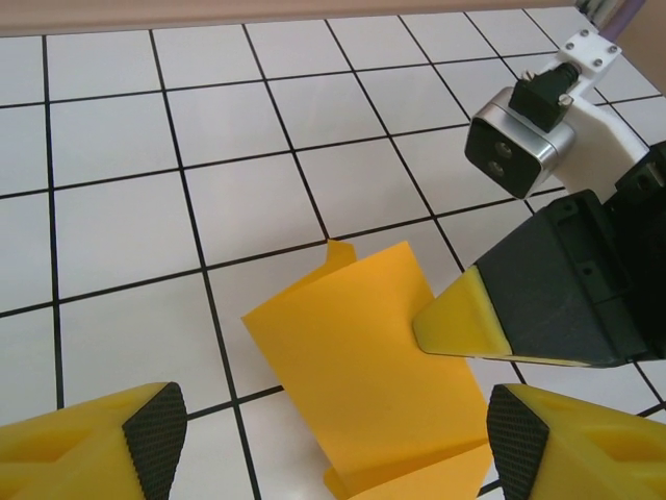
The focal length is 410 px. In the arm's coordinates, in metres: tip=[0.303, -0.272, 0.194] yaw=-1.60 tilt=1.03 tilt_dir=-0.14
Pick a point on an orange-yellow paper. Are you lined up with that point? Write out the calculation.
Orange-yellow paper: at (391, 410)
Going straight down, the gripper lands at: (281, 468)
Offset right in the picture ≈ 0.038 m
Offset up in the picture ≈ 0.014 m
Picture right, in the arm's axes = (cos(yaw), sin(yaw)) = (cos(-1.60), sin(-1.60)) = (-0.029, -1.000)
Picture up, in the arm's axes = (-sin(yaw), cos(yaw)) = (1.000, -0.029)
Move = offset right × picture right + offset up × picture up = 0.038 × (-0.029, -1.000) + 0.014 × (1.000, -0.029) = (0.013, -0.038) m
New position = tip + move = (0.303, -0.272) + (0.013, -0.038) = (0.316, -0.310) m
Length of the move = √(0.013² + (-0.038)²) = 0.040 m
Lined up (within 0.02 m)? 0.040 ≥ 0.02, so no
